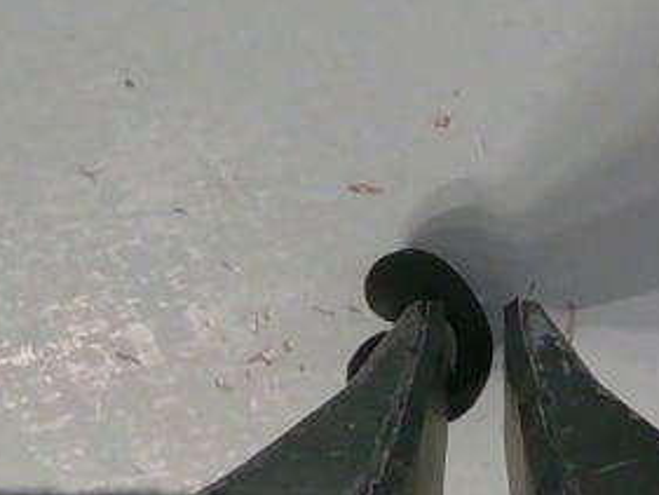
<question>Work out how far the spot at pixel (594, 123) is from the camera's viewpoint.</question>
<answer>approximately 0.136 metres</answer>
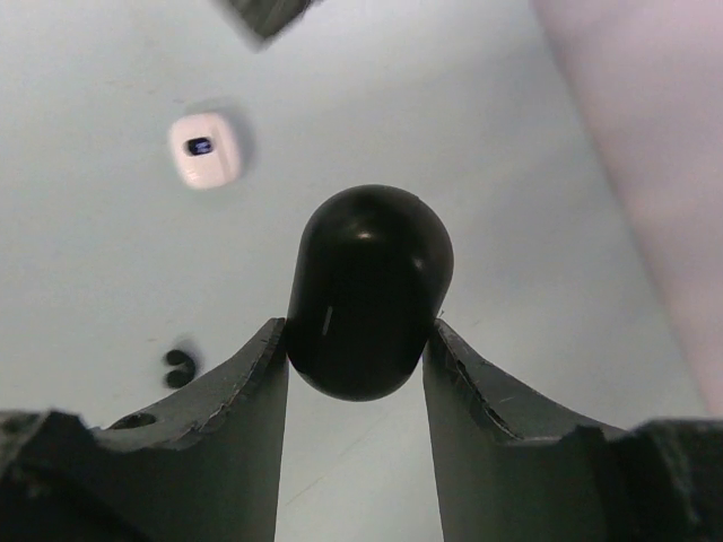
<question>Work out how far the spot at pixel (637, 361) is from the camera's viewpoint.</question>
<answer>approximately 0.513 metres</answer>
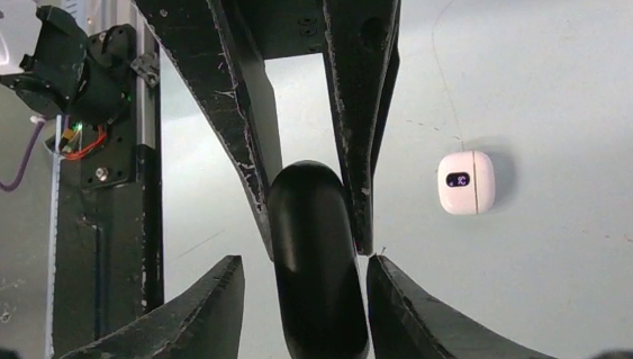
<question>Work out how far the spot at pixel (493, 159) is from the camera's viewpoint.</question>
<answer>approximately 0.420 metres</answer>
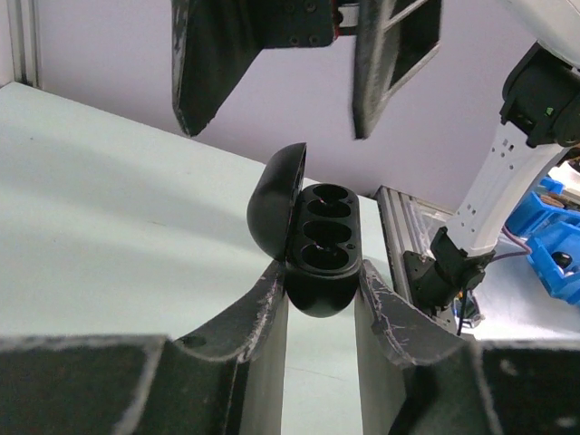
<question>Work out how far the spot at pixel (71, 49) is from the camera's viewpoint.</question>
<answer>approximately 0.746 metres</answer>
